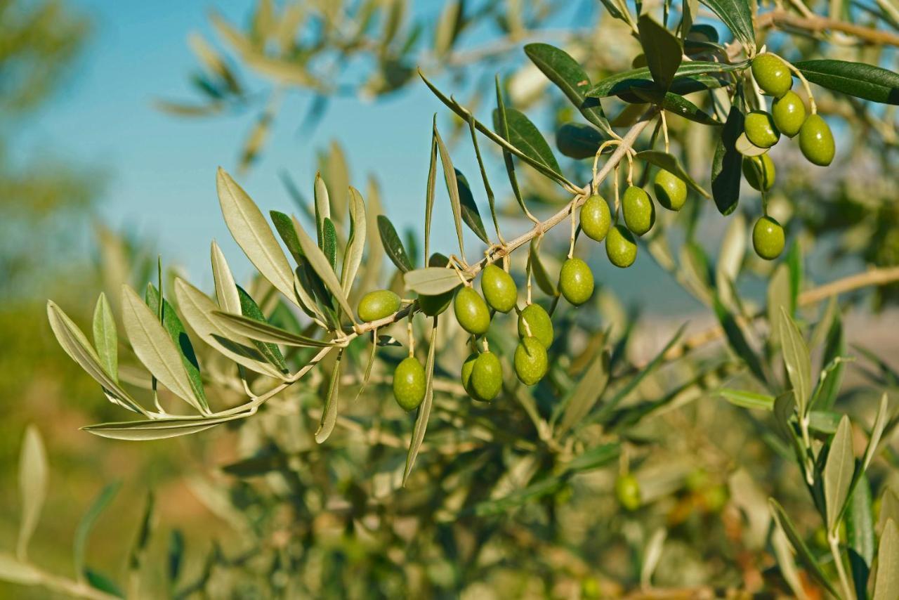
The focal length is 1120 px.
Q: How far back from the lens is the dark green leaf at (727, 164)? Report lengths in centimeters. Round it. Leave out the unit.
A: 42
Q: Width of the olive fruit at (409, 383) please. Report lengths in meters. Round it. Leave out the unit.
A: 0.01
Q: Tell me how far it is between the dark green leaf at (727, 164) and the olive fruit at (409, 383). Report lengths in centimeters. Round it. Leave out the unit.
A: 15
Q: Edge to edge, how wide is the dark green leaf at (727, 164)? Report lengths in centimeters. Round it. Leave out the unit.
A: 1
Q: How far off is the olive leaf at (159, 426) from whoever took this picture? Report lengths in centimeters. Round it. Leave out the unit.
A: 40
